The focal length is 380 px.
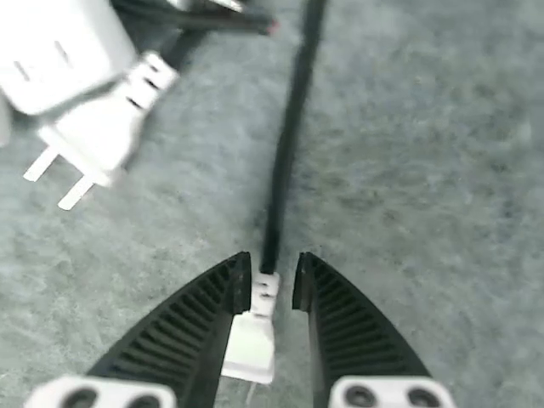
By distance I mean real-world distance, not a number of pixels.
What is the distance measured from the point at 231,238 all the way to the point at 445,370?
95mm

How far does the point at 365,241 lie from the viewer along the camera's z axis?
0.129 metres

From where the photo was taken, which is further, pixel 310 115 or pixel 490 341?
pixel 490 341

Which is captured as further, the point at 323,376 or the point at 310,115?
the point at 310,115

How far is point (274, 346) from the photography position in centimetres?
14.1

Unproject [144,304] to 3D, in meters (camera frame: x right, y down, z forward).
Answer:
(-0.048, 0.035, 0.136)

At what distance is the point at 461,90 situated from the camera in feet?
0.376

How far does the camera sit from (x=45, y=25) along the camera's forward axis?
0.298 ft

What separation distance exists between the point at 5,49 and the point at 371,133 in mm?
100

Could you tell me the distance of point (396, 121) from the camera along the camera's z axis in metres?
0.117

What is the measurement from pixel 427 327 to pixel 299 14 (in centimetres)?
11.3

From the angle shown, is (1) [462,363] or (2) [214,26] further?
(1) [462,363]

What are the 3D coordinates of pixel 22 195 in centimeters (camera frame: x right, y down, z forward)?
(-8.3, -0.3, 12.4)

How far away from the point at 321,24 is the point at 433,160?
0.053 metres

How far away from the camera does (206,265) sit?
132mm

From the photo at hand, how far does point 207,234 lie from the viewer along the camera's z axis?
0.128 metres

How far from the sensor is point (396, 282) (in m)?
0.133
